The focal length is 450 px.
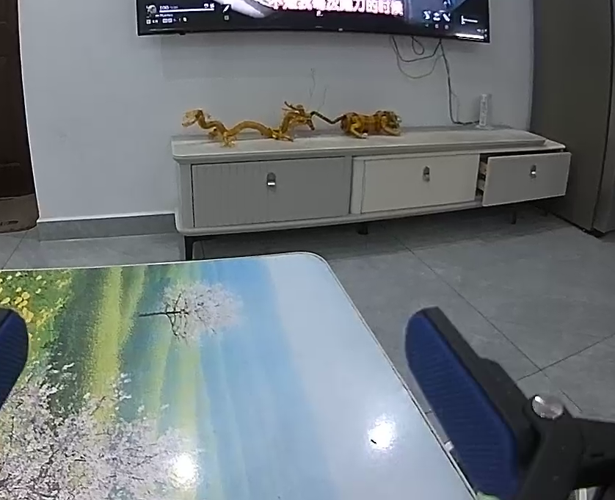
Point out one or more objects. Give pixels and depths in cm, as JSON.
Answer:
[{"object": "white TV cabinet", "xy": [371, 175], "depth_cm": 166.6}, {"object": "low table", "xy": [195, 418], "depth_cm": 36.7}]

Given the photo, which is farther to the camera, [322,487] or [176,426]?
[176,426]

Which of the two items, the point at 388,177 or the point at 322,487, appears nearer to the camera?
the point at 322,487

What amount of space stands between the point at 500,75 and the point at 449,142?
25.40 inches

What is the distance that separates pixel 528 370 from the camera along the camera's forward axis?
1.095 metres

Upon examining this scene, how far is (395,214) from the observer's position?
177.0cm

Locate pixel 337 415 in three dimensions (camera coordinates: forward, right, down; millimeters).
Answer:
(384, 32, 147)

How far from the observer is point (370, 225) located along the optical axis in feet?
6.424

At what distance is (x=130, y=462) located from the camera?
31.4 cm

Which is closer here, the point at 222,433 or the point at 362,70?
the point at 222,433

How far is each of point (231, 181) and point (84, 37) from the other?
2.612ft

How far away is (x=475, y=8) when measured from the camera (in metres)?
1.736

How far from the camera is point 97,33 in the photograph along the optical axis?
140.1 centimetres

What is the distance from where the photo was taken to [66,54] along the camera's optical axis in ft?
4.594

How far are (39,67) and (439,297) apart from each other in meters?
1.679

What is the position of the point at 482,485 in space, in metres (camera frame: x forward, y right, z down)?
(0.082, 0.039, 0.051)

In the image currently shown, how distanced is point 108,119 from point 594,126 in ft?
7.040

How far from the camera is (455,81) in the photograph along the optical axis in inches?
76.21
